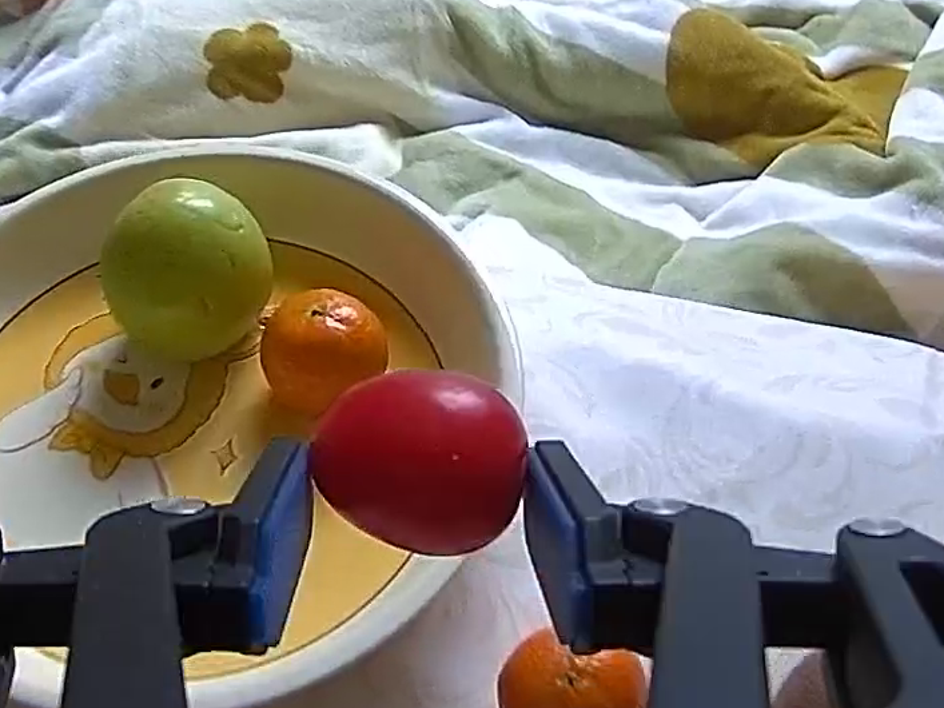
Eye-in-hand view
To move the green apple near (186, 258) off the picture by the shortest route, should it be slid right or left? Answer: left
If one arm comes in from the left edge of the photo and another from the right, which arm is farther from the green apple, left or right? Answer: right
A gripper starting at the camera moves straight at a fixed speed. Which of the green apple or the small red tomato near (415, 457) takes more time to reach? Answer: the green apple
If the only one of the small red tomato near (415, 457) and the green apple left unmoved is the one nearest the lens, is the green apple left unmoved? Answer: no
